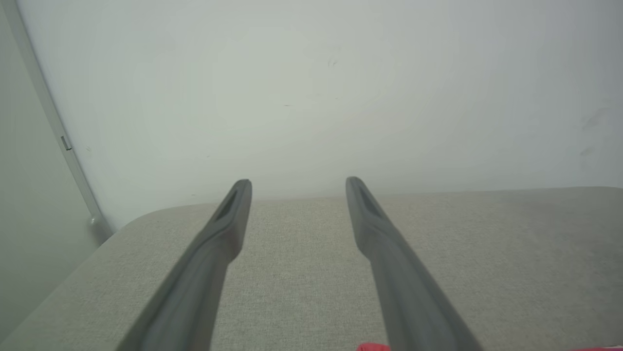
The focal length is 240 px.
### Estimate the camera's range to point (x=545, y=71).
57.0 cm

### What's the depth of point (x=382, y=136) in this frame?
62.0 cm

### Please tell me the depth of point (x=64, y=61) as seen from the camera.
52.8 cm

### Range to point (x=442, y=209)?
42.1 cm

